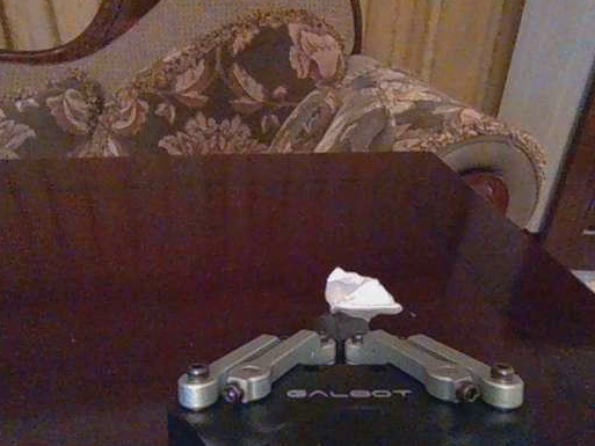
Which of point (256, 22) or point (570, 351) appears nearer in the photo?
point (570, 351)

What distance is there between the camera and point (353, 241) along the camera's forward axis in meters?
0.34

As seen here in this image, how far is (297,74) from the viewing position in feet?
4.23

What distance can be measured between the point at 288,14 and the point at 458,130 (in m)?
0.67

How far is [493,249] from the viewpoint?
0.33m

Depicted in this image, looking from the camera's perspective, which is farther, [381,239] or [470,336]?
[381,239]

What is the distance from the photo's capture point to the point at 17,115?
1263 millimetres

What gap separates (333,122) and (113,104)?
672 mm

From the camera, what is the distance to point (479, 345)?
9.74 inches

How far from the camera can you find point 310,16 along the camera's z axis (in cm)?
128.7

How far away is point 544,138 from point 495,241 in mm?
1584

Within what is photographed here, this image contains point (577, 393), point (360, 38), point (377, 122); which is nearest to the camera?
point (577, 393)

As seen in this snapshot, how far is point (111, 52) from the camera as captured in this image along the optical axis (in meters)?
1.45

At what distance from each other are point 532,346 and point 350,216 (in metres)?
0.17

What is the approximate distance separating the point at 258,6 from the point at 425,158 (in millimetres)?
1126

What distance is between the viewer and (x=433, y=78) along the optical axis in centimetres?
223.9

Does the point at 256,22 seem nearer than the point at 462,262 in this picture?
No

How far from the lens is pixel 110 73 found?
144.8 centimetres

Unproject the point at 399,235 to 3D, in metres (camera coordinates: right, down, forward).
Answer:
(0.079, 0.010, 0.349)

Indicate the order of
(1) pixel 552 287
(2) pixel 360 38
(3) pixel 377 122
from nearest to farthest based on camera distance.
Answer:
(1) pixel 552 287 < (3) pixel 377 122 < (2) pixel 360 38

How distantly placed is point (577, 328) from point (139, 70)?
1.46 meters

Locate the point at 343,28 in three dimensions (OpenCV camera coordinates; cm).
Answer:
(15.7, -65.5, 151.1)

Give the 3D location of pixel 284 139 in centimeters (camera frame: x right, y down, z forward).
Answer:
(-2.8, -19.1, 104.1)
